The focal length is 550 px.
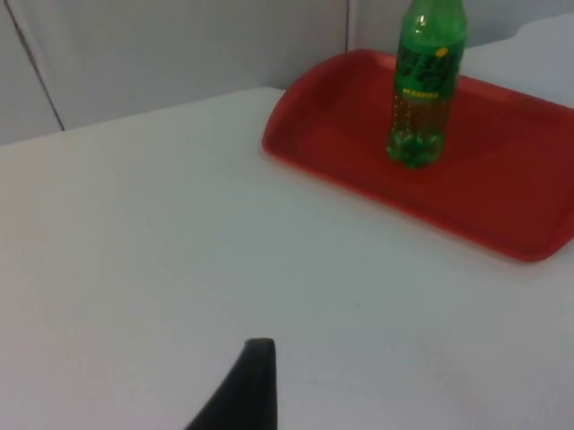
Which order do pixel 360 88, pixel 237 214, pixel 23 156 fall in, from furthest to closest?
pixel 360 88
pixel 23 156
pixel 237 214

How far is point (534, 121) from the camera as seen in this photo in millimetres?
679

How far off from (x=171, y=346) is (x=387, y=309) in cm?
20.1

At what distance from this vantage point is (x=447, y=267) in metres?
0.540

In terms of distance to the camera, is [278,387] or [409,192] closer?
[278,387]

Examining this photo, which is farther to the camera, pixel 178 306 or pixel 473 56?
pixel 473 56

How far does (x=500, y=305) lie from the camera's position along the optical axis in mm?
508

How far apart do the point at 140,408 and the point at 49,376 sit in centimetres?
9.1

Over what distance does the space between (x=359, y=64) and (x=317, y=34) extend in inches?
2.85

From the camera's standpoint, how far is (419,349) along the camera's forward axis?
483 mm

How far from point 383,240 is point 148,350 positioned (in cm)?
25.4

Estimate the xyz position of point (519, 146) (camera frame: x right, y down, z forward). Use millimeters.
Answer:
(268, -92, 649)

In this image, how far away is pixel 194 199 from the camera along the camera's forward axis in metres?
0.623

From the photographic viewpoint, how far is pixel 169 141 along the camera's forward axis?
2.280 feet

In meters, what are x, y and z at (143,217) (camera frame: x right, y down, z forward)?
(-0.163, -0.008, 0.609)

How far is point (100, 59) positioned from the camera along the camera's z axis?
664 mm

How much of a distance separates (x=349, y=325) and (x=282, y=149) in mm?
251

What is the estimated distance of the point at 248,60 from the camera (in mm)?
729

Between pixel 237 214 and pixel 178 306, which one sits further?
pixel 237 214

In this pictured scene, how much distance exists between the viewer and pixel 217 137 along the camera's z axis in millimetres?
695

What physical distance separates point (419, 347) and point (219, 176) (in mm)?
302

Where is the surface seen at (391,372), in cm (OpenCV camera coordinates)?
(8.6, 12.6, 47.0)

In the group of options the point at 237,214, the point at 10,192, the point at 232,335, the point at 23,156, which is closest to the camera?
the point at 232,335
